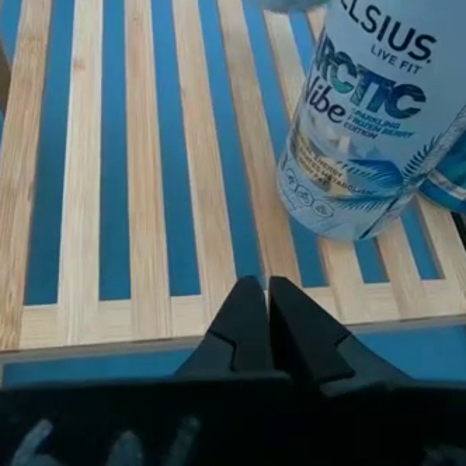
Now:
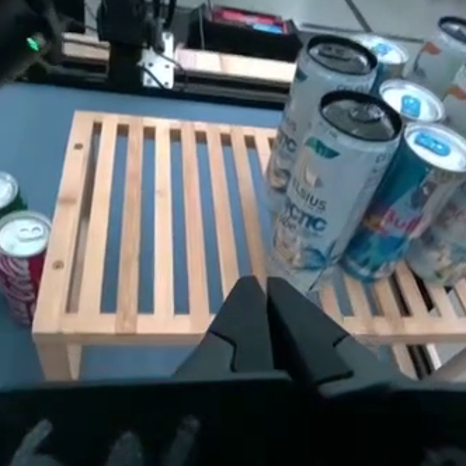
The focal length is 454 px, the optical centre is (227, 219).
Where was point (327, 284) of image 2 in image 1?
[396, 224]
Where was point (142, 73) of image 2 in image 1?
out of view
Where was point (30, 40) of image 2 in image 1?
moved
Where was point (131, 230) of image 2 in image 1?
[19, 136]
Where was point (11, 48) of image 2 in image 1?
moved
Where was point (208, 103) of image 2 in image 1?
out of view
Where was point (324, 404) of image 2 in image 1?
on the gripper
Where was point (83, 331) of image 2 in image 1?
out of view
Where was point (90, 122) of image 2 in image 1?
out of view
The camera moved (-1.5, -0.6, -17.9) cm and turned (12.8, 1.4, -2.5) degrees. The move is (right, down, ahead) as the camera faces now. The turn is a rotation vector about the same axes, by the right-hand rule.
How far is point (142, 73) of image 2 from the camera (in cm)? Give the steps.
In image 1: out of view, so can't triangulate
Depth by eye ≈ 78.8 cm
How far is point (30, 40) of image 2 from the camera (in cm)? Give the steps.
In image 1: it moved, so can't triangulate
Depth by eye ≈ 21.2 cm
